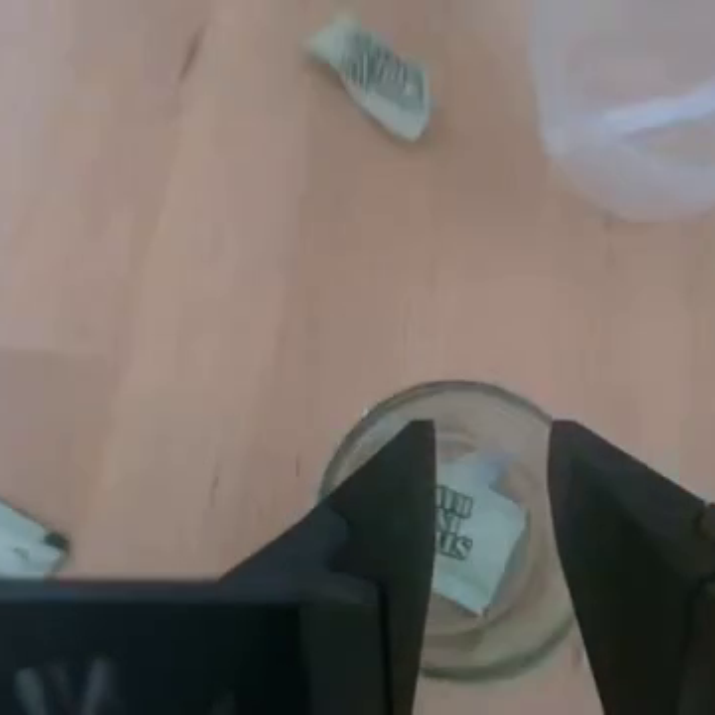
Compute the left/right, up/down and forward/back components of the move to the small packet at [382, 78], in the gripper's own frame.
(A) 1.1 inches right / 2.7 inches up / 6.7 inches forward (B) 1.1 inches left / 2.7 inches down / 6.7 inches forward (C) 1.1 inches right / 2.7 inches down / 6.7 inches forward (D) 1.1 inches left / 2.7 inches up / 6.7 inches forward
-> D
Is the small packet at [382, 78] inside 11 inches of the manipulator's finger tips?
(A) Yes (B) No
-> A
